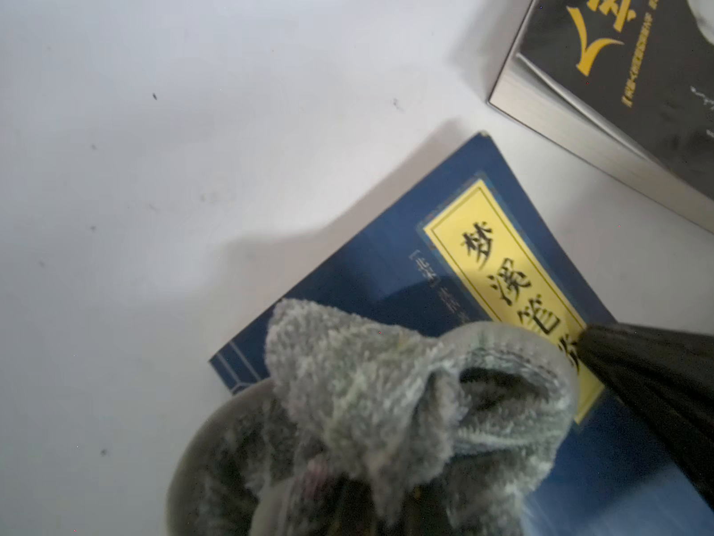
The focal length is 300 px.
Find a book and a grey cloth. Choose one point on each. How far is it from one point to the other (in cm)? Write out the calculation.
Book: pixel (657, 86), depth ≈ 14.0 cm
Grey cloth: pixel (386, 406), depth ≈ 6.6 cm
Difference in the image plane ≈ 16.6 cm
Depth difference = 14.0 - 6.6 = 7.4 cm
Distance = sqrt(difference in the image plane^2 + depth difference^2) = sqrt(16.6^2 + 7.4^2) = 18.2 cm
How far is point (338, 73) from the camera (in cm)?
13.6
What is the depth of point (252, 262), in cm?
11.6
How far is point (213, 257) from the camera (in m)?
0.114
